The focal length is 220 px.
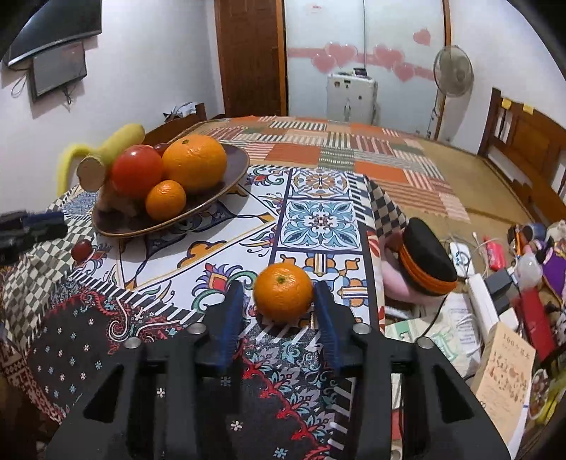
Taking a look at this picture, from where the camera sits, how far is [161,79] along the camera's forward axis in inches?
54.81

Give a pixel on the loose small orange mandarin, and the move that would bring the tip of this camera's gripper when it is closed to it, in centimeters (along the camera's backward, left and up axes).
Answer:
(283,294), offset (2.1, -0.2, 0.7)

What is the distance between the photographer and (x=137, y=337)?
11.0 centimetres

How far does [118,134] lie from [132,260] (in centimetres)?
13.3

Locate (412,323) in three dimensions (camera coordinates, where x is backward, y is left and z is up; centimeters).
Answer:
(-26.6, -20.6, -13.5)

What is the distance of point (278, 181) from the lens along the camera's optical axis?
0.786 feet

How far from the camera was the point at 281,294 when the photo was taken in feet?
0.355

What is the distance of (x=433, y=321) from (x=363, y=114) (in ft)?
5.146

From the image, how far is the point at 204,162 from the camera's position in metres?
0.180

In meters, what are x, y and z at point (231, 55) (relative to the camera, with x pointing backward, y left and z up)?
(-1.958, 0.550, 2.194)

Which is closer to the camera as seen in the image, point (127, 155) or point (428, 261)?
point (127, 155)

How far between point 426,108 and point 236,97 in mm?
2208

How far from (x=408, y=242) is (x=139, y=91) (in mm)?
1970

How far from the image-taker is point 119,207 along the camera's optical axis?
178 millimetres

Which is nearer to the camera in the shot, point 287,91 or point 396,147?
point 396,147

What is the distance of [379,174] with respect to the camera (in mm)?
629

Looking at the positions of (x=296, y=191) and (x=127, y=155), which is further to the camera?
(x=296, y=191)

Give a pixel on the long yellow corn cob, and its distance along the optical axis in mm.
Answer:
(113, 149), 146 mm

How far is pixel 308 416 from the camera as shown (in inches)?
3.16
